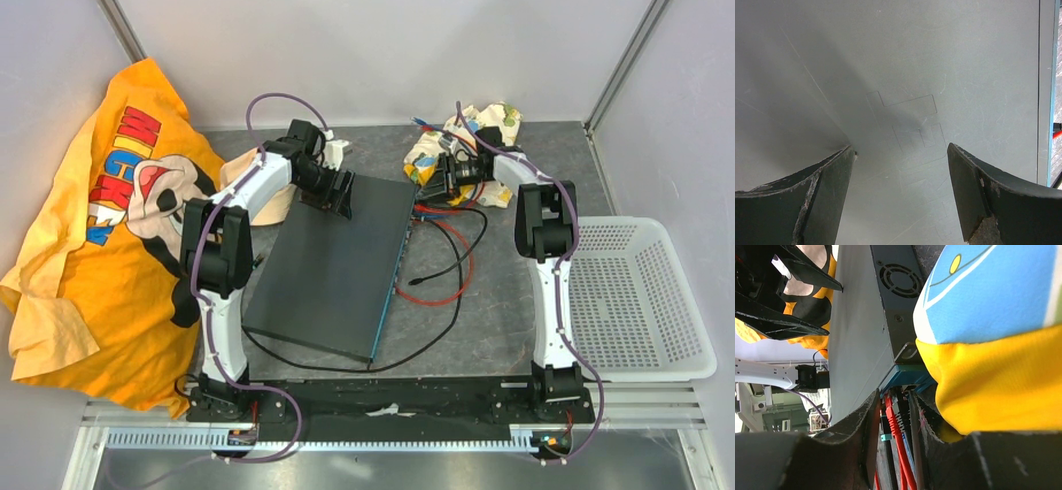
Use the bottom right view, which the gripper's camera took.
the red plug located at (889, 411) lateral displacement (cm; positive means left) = +0.4
